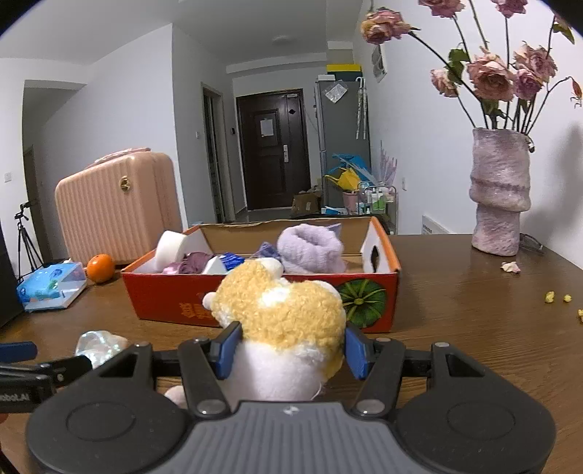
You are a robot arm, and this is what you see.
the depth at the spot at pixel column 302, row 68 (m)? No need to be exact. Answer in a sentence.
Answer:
The spot at pixel column 302, row 68 sits 3.81 m from the camera.
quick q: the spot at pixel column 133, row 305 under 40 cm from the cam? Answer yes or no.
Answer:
yes
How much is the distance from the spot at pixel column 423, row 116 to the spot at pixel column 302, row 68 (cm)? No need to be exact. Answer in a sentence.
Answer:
The actual distance between the spot at pixel column 423, row 116 and the spot at pixel column 302, row 68 is close to 372 cm.
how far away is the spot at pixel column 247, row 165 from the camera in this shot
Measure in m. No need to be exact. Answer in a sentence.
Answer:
Relative to the camera, the spot at pixel column 247, row 165 sits at a depth of 4.65 m.
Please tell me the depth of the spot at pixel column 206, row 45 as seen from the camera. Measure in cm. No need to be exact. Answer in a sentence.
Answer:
The range from the camera to the spot at pixel column 206, row 45 is 273 cm.
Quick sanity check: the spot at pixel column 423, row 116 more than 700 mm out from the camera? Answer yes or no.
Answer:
yes
